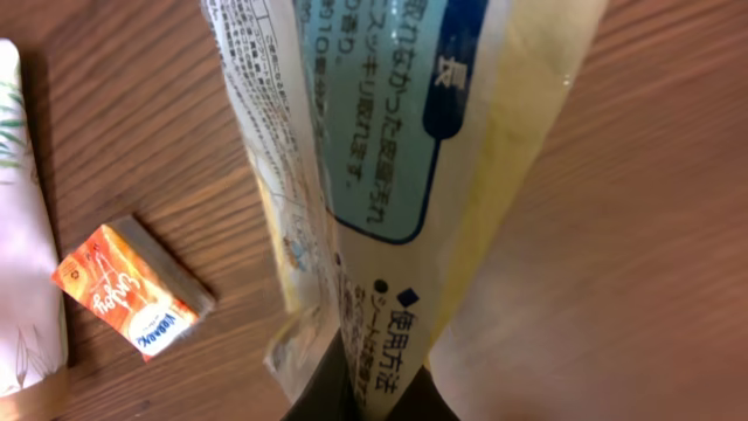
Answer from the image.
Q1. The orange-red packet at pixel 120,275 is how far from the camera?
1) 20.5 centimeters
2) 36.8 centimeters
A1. 1

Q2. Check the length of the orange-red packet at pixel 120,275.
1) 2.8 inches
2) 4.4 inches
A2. 1

